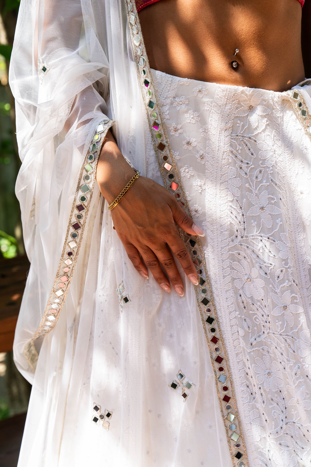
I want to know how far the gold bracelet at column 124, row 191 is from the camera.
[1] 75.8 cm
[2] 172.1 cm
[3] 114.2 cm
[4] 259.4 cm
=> 1
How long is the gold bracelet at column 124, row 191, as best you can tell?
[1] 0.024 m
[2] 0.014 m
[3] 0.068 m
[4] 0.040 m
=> 3
